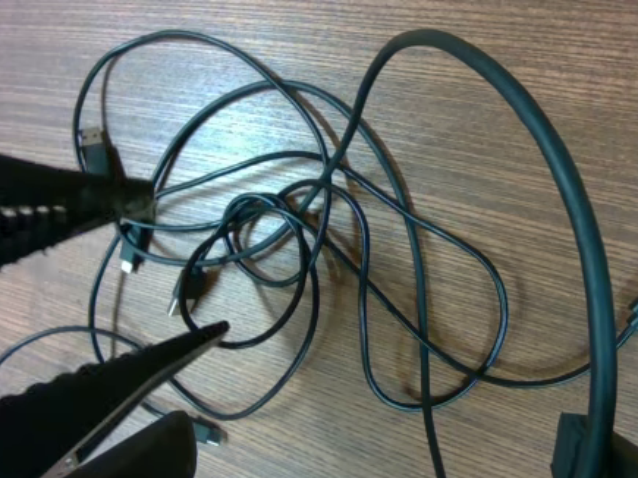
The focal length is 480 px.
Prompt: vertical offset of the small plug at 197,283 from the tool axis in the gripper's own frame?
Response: Down by 2.1 inches.

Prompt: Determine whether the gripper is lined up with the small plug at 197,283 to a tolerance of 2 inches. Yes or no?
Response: No.

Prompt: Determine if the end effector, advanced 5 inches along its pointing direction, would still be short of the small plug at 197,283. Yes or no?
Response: Yes.

